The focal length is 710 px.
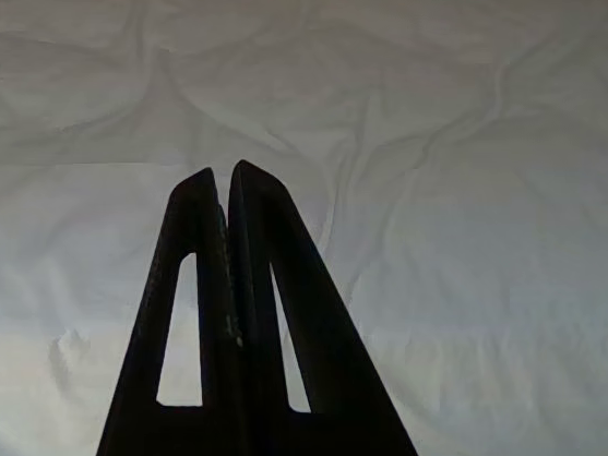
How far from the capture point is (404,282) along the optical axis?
1.561 feet

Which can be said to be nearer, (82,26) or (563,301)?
(563,301)

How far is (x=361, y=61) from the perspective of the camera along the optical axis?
63.0cm

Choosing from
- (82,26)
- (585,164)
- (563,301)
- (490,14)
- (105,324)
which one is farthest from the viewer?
(490,14)

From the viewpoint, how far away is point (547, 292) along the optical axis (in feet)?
1.590

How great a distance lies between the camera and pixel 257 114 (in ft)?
1.830

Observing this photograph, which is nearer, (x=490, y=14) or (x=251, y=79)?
(x=251, y=79)

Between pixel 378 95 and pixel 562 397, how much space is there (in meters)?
0.260

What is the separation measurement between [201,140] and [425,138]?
0.553 feet

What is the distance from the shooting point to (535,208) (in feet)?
1.707

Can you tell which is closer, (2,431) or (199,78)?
(2,431)

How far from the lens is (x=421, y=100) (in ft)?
1.957

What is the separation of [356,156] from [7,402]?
301mm

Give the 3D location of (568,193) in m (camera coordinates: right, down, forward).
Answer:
(0.178, -0.024, 0.533)

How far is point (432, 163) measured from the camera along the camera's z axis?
541 millimetres

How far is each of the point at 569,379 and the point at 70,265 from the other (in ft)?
1.067

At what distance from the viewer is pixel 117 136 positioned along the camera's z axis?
51.4 centimetres

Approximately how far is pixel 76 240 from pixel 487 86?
363 millimetres

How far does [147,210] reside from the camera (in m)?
0.462

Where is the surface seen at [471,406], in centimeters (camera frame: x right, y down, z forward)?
(10.6, 11.7, 49.2)

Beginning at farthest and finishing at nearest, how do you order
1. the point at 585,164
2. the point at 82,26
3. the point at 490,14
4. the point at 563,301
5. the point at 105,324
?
1. the point at 490,14
2. the point at 82,26
3. the point at 585,164
4. the point at 563,301
5. the point at 105,324

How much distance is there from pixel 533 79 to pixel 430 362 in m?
0.285

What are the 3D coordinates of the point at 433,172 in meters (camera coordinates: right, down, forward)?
(0.090, -0.039, 0.534)
